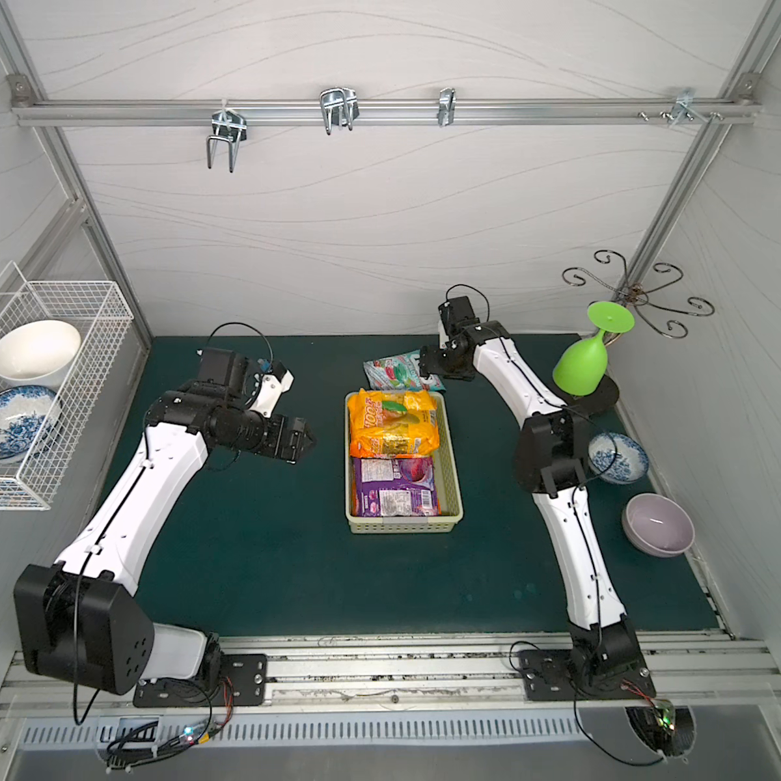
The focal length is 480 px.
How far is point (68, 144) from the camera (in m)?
0.885
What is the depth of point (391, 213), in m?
1.021
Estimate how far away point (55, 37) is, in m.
0.766
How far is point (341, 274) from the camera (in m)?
1.127
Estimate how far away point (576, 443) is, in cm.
69.3
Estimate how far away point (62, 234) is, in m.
0.868
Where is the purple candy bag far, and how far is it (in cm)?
(383, 486), 89.4 cm
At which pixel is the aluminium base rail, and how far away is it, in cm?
(362, 671), 76.4 cm
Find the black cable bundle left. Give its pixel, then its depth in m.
(129, 751), 0.694 m
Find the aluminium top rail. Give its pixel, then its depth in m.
(26, 110), 0.786 m
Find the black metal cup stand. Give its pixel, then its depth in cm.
(634, 291), 87.2 cm
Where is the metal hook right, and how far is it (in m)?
(683, 107), 0.789 m
